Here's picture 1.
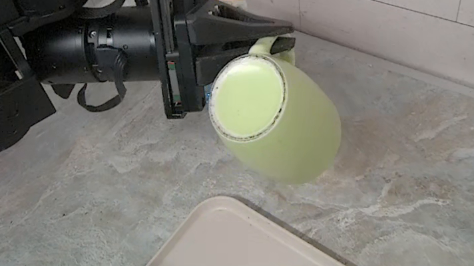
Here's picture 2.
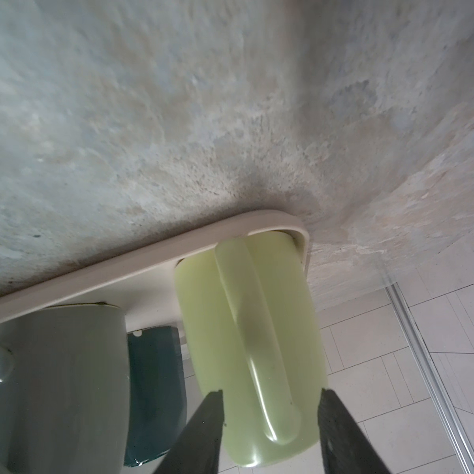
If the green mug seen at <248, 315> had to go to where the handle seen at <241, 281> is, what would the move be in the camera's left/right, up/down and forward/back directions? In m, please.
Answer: 0.003 m left / 0.012 m up / 0.001 m forward
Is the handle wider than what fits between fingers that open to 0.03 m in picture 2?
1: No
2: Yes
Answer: 1: No
